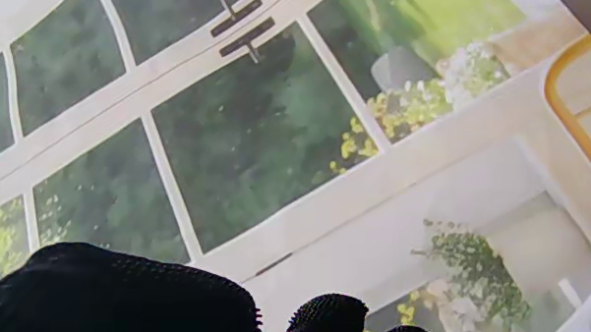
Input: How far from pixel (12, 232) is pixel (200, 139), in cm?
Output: 26.0
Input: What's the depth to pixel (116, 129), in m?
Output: 0.656
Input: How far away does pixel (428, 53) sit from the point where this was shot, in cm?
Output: 54.3
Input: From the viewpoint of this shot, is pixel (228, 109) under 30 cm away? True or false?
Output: false
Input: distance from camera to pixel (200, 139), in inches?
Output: 23.5
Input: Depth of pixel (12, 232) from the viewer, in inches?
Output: 25.5
